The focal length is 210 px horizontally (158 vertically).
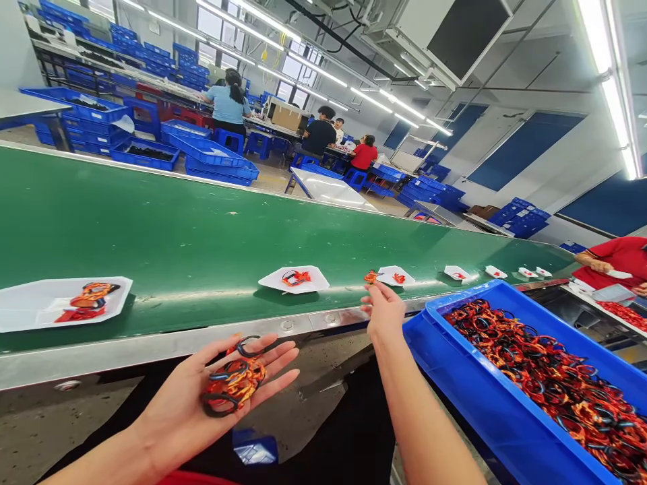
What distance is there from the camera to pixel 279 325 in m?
0.340

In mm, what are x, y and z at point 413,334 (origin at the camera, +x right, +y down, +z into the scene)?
(165, 224, 371)

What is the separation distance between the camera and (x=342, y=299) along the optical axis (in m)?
0.441

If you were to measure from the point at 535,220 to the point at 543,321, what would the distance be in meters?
9.359

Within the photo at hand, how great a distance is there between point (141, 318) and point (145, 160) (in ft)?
8.760

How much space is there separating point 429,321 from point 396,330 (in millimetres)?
69

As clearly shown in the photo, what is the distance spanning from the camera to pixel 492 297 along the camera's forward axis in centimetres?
58.5

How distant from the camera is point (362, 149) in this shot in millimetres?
3776

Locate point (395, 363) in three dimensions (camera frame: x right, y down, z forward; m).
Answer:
(0.098, 0.217, 0.275)

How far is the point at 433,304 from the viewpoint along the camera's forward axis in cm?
34.7

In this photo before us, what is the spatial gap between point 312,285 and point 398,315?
0.598ft

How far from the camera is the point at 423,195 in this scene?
431.7 centimetres

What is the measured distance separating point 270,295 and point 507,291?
65.0 centimetres

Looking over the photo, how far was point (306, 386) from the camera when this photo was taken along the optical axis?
86.5 centimetres

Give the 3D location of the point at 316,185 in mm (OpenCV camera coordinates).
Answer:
(-115, -1416, 4000)

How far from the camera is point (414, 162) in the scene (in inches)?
213.97

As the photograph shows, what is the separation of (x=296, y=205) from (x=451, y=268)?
64.8 centimetres

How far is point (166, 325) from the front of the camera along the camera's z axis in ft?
0.990
